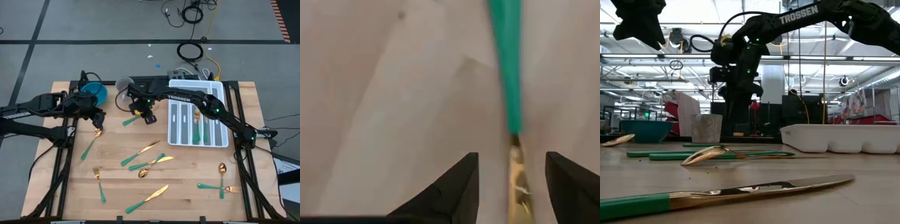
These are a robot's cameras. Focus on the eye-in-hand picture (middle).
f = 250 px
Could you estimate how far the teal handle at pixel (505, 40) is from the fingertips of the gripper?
Looks like 8.7 cm.
